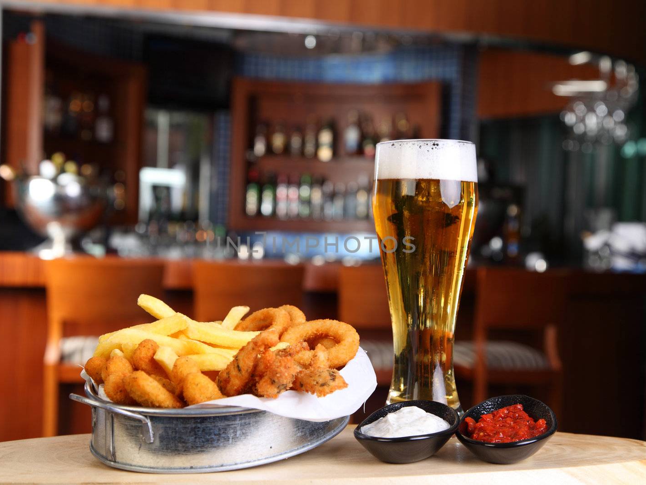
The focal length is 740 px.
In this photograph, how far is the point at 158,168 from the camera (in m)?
6.25

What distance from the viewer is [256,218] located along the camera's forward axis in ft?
19.0

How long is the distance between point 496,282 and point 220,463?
2081 millimetres

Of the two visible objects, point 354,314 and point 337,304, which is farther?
point 337,304

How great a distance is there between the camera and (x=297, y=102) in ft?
19.8

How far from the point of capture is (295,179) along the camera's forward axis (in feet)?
19.3

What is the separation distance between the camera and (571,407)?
353cm

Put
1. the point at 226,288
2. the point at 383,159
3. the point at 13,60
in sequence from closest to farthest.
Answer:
1. the point at 383,159
2. the point at 226,288
3. the point at 13,60

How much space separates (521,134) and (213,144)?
8.91 ft

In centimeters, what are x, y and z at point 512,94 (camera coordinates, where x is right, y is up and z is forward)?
(150, 117, 590)

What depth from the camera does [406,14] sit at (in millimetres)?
3786

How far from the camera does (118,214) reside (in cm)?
485

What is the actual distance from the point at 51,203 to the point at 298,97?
327 cm

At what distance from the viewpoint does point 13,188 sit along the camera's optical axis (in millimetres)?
3231

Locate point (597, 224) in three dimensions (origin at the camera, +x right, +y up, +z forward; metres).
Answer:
(1.72, 0.11, 4.66)

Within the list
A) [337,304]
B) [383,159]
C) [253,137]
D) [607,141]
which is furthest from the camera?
[253,137]

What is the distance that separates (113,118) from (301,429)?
4.66m

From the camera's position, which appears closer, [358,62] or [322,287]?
[322,287]

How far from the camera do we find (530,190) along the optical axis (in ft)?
21.5

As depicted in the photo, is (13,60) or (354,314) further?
(13,60)

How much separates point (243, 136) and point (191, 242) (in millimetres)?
1822

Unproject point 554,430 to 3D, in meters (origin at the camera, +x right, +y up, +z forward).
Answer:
(0.24, -0.20, 0.79)

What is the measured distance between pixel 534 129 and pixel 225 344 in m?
6.07
